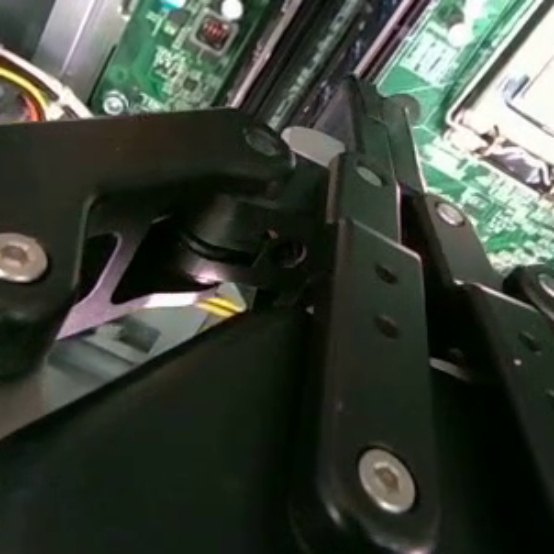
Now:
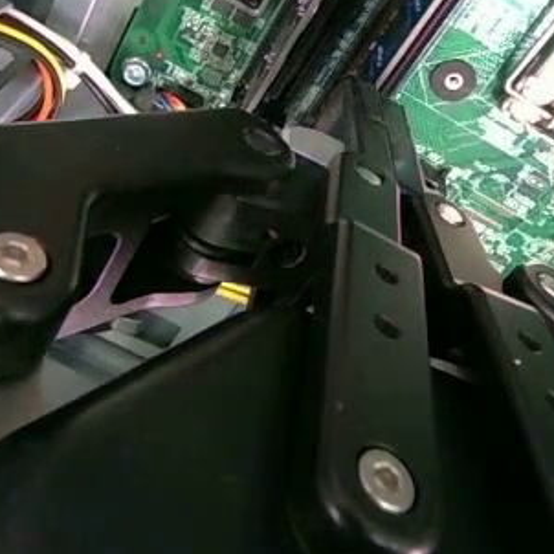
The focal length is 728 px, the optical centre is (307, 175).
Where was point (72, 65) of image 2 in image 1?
[55, 98]
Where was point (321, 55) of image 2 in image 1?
[281, 89]
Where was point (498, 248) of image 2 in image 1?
hidden
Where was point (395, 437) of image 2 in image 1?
on the gripper
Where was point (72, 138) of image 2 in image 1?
on the gripper
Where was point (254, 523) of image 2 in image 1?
on the gripper
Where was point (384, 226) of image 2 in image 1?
on the gripper
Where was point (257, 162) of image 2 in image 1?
on the gripper
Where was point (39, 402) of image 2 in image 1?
on the gripper
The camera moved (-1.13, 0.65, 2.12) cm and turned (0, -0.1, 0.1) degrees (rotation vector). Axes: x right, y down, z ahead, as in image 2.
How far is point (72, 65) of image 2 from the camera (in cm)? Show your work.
In image 1: (55, 98)
Lens distortion: small
With the camera's turn undone = (55, 98) rotated by (0, 0.1, -0.1) degrees = (56, 98)
Parallax in y = 98 − 65 = 33 px
Pixels from centre = 98 − 175 = -77 px
Depth = (focal length × move down − pixels from centre × move ahead) ÷ parallax = (728 × 0.65 − (-77) × 2.12) ÷ 33 = (473.2 − (-163.24)) ÷ 33 = 636.44 ÷ 33 = 19.3 cm
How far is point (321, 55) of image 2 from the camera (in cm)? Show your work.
In image 1: (281, 89)
Lens distortion: small
With the camera's turn undone = (281, 89) rotated by (0, 0.1, -0.1) degrees = (282, 89)
Parallax in x = 282 − 321 = -39 px
Pixels from centre = 282 − 307 = -25 px
Depth = (focal length × move right − pixels from centre × move ahead) ÷ parallax = (728 × (-1.13) − (-25) × 2.12) ÷ (-39) = (-822.64 − (-53)) ÷ (-39) = -769.64 ÷ (-39) = 19.7 cm
